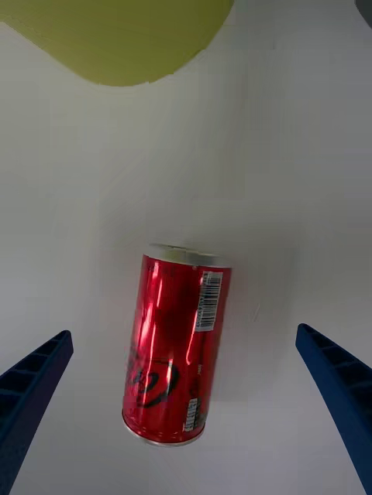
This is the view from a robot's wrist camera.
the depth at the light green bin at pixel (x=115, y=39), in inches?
In camera coordinates, the light green bin at pixel (x=115, y=39) has a depth of 8 inches.

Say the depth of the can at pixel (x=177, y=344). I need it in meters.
From where the picture was taken, the can at pixel (x=177, y=344) is about 0.16 meters away.

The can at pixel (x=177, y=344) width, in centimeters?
The can at pixel (x=177, y=344) is roughly 5 centimeters across.

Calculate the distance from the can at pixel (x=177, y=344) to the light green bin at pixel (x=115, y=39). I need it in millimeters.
The can at pixel (x=177, y=344) and the light green bin at pixel (x=115, y=39) are 192 millimeters apart.

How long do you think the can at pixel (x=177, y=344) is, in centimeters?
At full length, the can at pixel (x=177, y=344) measures close to 10 centimeters.

